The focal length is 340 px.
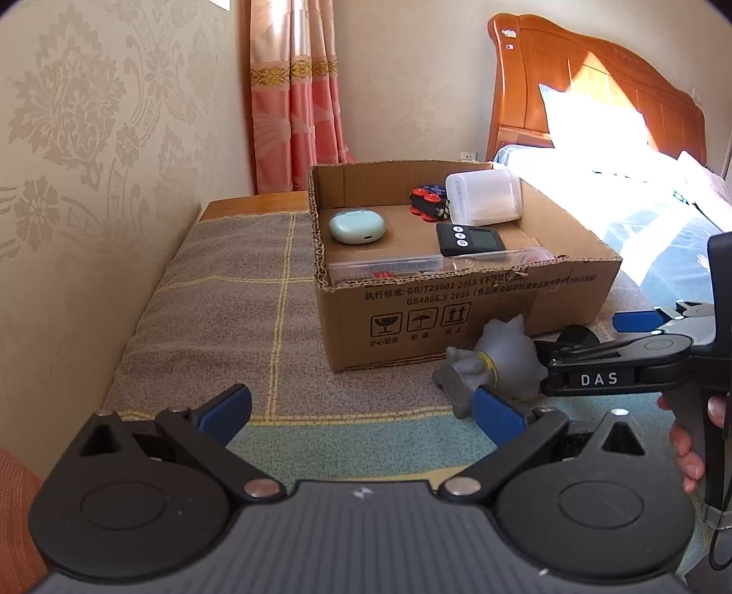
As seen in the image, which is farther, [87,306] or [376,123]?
[376,123]

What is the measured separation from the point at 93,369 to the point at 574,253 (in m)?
0.444

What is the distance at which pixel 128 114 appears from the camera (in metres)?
0.241

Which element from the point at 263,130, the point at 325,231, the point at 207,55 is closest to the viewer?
the point at 325,231

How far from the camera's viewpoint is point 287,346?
0.861 feet

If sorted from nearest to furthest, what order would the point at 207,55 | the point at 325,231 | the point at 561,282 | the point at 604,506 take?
the point at 604,506 < the point at 561,282 < the point at 325,231 < the point at 207,55

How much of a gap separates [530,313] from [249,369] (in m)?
0.219

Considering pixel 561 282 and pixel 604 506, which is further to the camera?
pixel 561 282

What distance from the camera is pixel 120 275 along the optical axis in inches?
10.17

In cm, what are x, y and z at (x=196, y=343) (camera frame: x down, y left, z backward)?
(3.0, 13.3, -25.3)

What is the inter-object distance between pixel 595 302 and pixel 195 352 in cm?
34.2

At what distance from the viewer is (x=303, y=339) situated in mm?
269

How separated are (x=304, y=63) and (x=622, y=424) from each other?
89.8 centimetres

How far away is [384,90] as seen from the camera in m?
1.219

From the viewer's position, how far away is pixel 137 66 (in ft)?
0.756

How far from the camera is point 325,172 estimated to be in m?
0.386

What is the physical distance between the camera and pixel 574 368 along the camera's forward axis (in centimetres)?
16.2

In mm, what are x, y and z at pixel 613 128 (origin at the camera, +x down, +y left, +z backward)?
(-830, -1169, -1092)

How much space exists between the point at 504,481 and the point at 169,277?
1.197 feet

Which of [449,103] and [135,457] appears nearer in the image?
[135,457]

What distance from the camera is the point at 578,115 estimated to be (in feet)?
3.547

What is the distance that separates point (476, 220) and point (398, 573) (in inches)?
14.57

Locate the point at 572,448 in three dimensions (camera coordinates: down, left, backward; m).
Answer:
(0.040, -0.060, -0.078)
